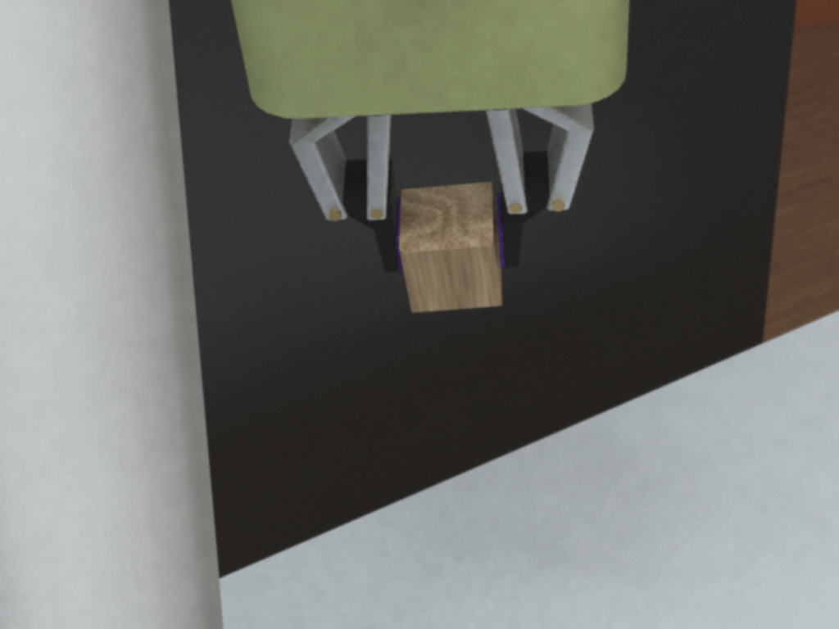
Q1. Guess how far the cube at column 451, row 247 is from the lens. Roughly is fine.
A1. 50 cm.

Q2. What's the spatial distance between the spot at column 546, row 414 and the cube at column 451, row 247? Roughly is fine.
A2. 53 cm.

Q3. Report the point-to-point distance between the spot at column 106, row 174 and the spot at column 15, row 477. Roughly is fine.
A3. 6 cm.

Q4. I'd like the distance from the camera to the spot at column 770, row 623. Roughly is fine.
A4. 70 cm.

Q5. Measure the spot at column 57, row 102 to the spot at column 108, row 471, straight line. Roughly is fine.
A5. 6 cm.

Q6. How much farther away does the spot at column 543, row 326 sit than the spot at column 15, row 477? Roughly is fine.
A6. 75 cm.

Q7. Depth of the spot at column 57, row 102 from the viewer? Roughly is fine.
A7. 20 cm.

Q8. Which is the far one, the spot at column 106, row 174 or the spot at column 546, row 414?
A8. The spot at column 546, row 414.

